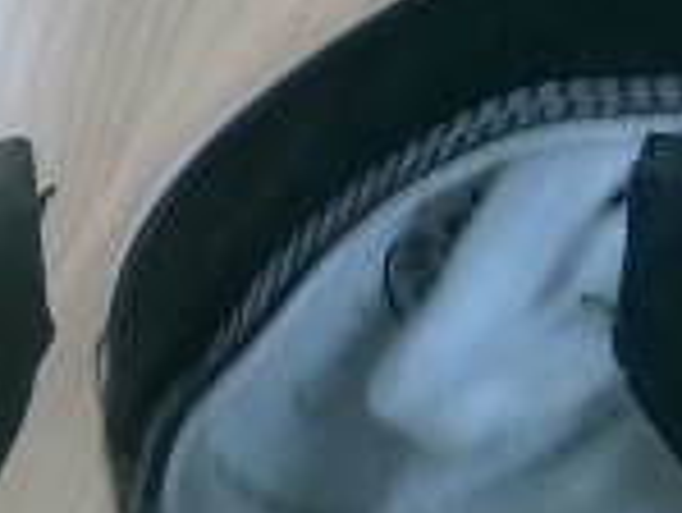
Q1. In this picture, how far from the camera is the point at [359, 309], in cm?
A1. The point at [359, 309] sits about 14.7 cm away.

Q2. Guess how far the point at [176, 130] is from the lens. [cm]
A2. Around 15.4 cm.

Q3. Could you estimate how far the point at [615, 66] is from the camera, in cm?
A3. It's roughly 14.3 cm from the lens.

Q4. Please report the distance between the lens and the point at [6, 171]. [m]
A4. It's about 0.101 m away.

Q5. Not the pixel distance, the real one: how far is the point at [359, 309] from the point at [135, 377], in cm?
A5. ~3.6 cm

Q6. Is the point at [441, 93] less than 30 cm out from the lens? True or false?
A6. True

